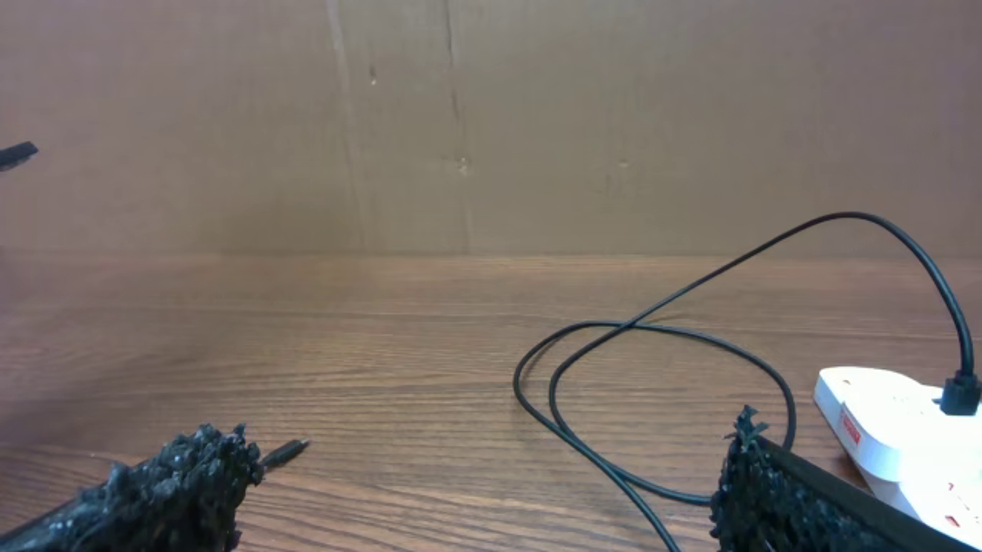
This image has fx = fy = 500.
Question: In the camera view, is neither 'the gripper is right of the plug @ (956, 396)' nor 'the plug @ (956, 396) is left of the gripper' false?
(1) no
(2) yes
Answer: 1

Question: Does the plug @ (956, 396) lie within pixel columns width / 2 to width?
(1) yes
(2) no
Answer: 1

